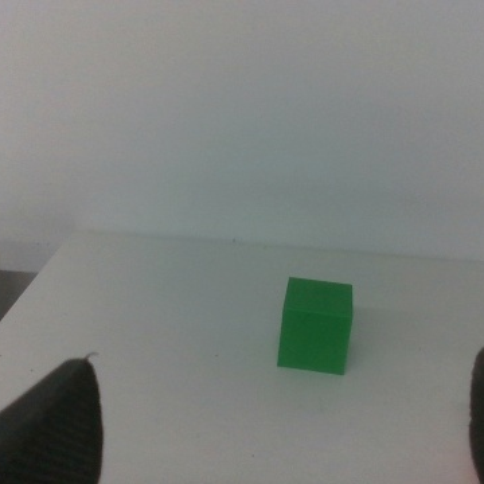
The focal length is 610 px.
The forward offset of the green cube from the gripper's fingertips along the tool axis is 294 mm.
In this image, the green cube sits on the gripper's right.
